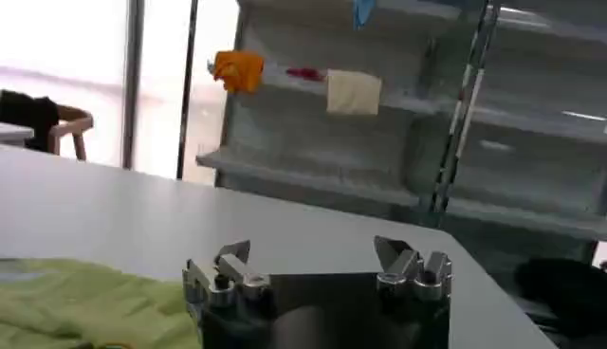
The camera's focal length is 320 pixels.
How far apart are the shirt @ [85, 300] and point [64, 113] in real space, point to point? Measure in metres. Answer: Roughly 1.95 meters.
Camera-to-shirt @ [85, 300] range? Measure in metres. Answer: About 0.30 meters.
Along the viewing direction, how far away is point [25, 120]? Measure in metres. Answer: Estimated at 1.64 meters.
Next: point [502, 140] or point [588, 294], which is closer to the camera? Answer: It looks like point [588, 294] is nearer.
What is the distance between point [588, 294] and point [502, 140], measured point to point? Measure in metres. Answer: Around 0.71 meters.
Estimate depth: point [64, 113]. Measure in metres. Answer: It's roughly 1.78 meters from the lens.
